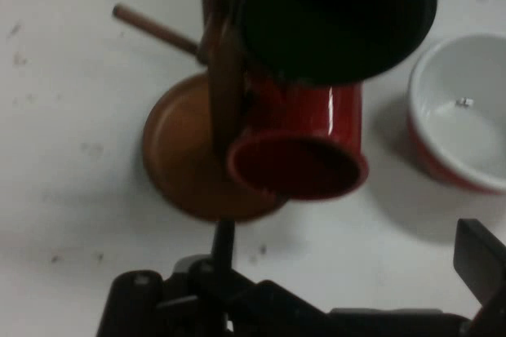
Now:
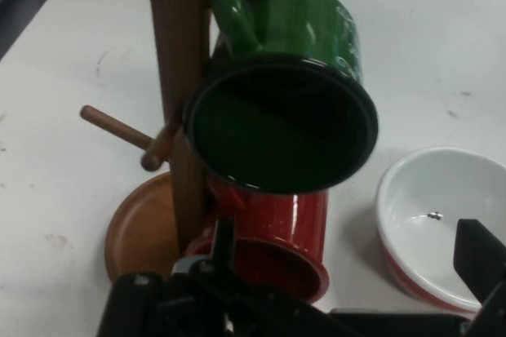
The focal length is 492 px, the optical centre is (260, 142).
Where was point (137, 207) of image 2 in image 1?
[167, 112]
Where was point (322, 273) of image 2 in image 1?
[362, 164]
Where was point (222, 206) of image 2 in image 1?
[259, 105]
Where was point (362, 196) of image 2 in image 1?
[393, 87]
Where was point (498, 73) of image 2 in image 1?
out of view
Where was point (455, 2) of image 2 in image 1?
out of view
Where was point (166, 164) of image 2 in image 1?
[189, 67]
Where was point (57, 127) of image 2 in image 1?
[74, 35]
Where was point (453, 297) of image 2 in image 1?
[487, 179]
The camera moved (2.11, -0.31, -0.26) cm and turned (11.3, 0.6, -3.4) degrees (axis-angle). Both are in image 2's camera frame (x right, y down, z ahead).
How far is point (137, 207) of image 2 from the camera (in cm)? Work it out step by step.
Match in image 1: (167, 112)
Lens distortion: small
With the camera's turn undone = (167, 112) rotated by (-11.3, -0.6, 3.4) degrees = (160, 204)
Parallax in x = 160 - 137 = 23 px
Pixels from centre = 160 - 260 = -100 px
Depth = (focal length * move right - pixels from centre * move ahead) / parallax = (492 * 2.11 - (-100) * (-0.26)) / 23 = (1038.12 - 26) / 23 = 1012.12 / 23 = 44.0 cm
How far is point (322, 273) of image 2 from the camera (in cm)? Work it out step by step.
Match in image 1: (362, 164)
Lens distortion: small
With the camera's turn undone = (362, 164) rotated by (-11.3, -0.6, 3.4) degrees = (355, 269)
Parallax in x = 355 - 322 = 33 px
Pixels from centre = 355 - 260 = 95 px
Depth = (focal length * move right - pixels from centre * move ahead) / parallax = (492 * 2.11 - 95 * (-0.26)) / 33 = (1038.12 - (-24.7)) / 33 = 1062.82 / 33 = 32.2 cm
